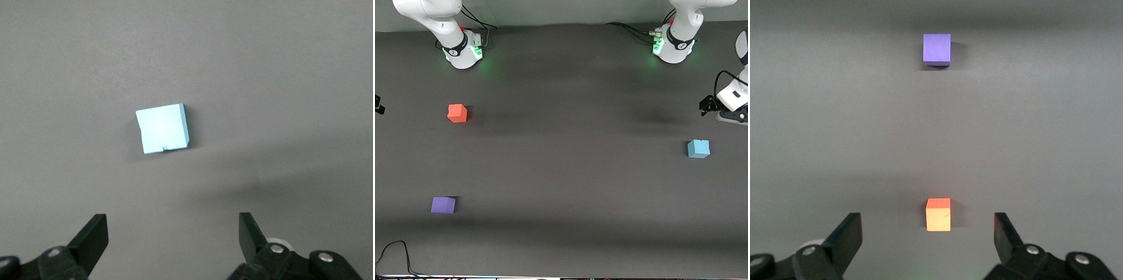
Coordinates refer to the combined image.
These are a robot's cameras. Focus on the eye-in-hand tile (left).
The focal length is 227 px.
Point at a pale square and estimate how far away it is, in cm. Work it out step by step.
Pixel: (163, 128)
Endpoints: (159, 106), (166, 150)
Apparent size = √((166 - 159)² + (150 - 106)²) = 45 px
True size ≈ 5.9 cm
Distance = focal length · true size / apparent size = 227 · 5.9 / 45 = 29.8 cm
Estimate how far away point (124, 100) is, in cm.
35.7
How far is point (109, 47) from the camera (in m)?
0.346
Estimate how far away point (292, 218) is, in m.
0.373
